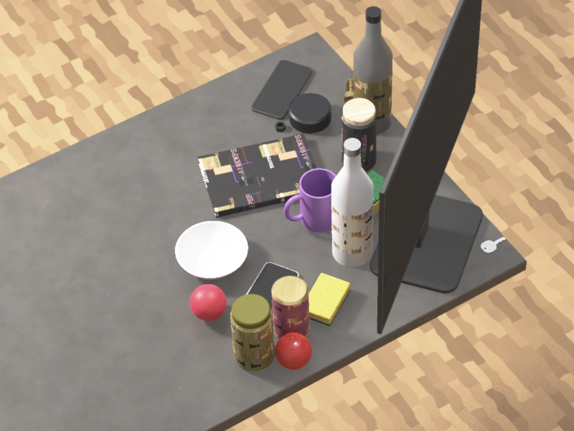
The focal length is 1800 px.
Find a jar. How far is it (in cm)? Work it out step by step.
Pixel: (361, 129)
Opposite edges: (341, 135), (376, 135)
Size in pixels = 376 − 341 = 35 px
True size ≈ 6.6 cm
Depth = focal length × true size / size in pixels = 1800 × 6.6 / 35 = 339.4 cm
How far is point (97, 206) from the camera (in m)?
3.491
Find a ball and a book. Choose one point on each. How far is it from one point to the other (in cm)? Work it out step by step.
Ball: pixel (208, 302), depth ≈ 325.9 cm
Book: pixel (255, 174), depth ≈ 350.9 cm
Difference in the image plane ≈ 25.0 cm
Depth difference = 350.9 − 325.9 = 25.0 cm
Straight-line distance = √(difference in the image plane² + depth difference²) = √(25.0² + 25.0²) = 35.4 cm
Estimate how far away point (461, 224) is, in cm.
342.3
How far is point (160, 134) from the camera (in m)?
3.606
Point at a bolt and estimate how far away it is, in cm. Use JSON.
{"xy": [349, 90], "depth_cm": 364.2}
